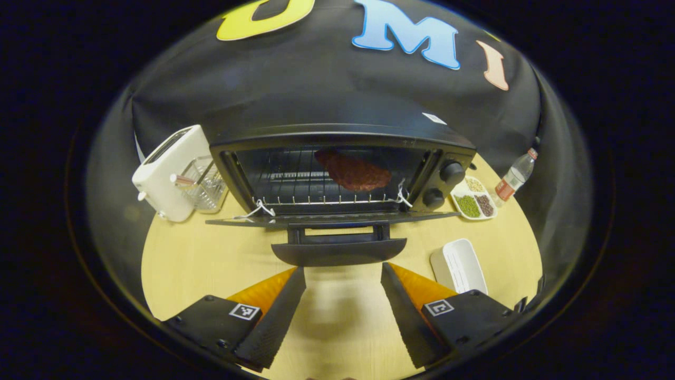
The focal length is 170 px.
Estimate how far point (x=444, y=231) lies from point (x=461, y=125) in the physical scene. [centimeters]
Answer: about 52.8 centimeters
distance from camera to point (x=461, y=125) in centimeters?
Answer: about 48.5 centimeters
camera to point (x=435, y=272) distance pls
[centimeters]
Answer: about 21.8 centimeters
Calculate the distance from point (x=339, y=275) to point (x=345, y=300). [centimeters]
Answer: about 4.5 centimeters
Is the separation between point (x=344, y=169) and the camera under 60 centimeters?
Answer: yes
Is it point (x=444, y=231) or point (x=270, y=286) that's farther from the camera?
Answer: point (x=444, y=231)
